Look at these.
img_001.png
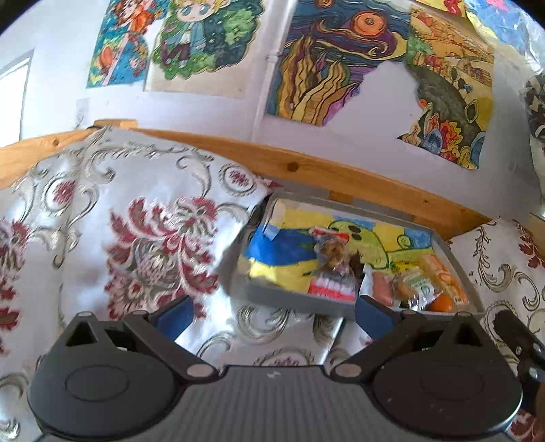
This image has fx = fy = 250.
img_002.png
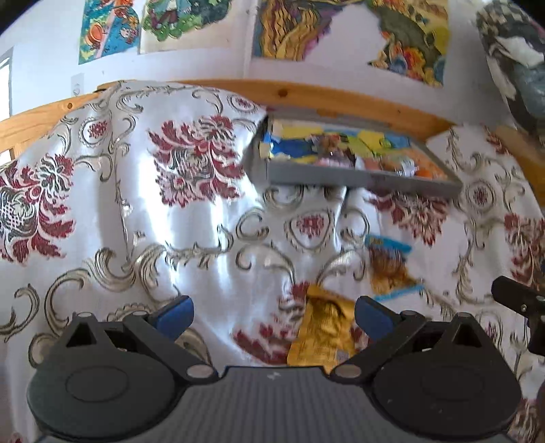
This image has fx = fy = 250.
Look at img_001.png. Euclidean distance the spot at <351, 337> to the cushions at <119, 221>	11.9 inches
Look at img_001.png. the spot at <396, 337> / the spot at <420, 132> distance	21.2 inches
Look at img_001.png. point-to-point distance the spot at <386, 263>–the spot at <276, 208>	8.4 inches
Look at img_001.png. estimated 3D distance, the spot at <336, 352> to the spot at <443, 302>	6.4 inches
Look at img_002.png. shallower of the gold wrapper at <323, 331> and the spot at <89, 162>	The gold wrapper at <323, 331>
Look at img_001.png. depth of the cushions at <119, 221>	10.1 inches
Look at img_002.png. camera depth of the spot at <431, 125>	20.0 inches
